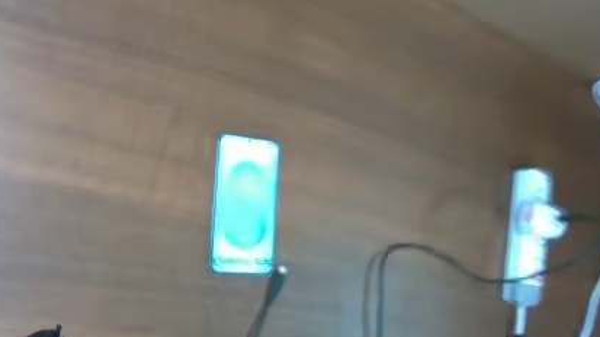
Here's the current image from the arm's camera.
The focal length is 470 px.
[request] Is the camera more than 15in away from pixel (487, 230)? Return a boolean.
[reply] True
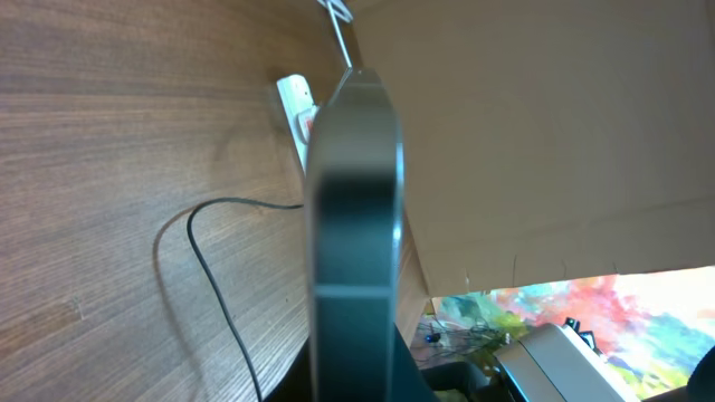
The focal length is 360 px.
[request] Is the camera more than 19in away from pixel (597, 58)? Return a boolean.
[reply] True
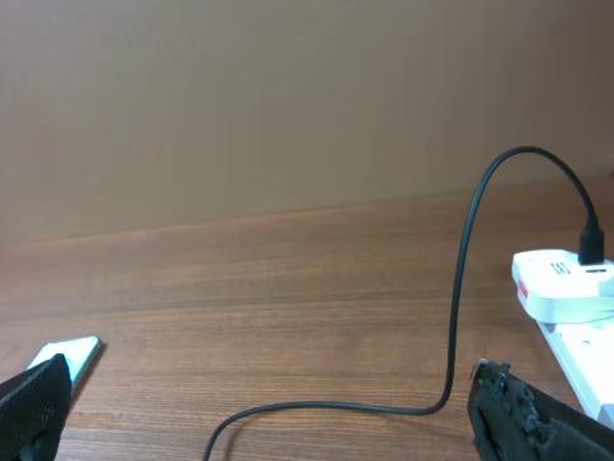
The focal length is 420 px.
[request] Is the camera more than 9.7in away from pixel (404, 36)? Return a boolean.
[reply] True
